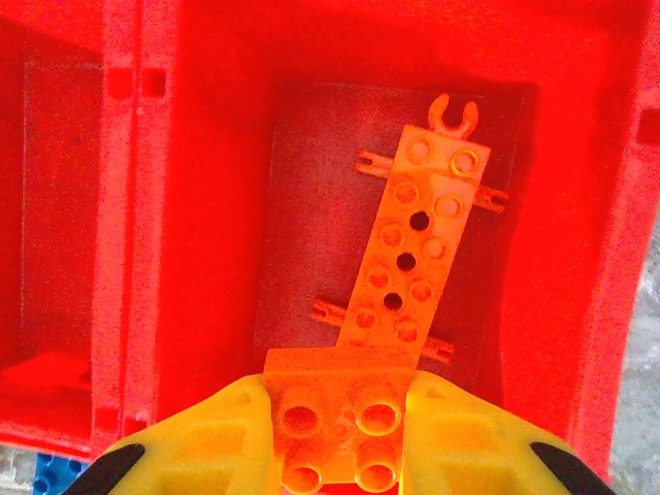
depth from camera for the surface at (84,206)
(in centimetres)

Approx. 18.7 centimetres

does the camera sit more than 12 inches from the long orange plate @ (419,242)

No

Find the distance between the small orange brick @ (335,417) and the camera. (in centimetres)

Approx. 8.7 centimetres

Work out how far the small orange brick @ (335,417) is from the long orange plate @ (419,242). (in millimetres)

Approx. 78 millimetres

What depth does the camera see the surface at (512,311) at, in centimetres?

Approx. 13.2 centimetres

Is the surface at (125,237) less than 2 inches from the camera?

No

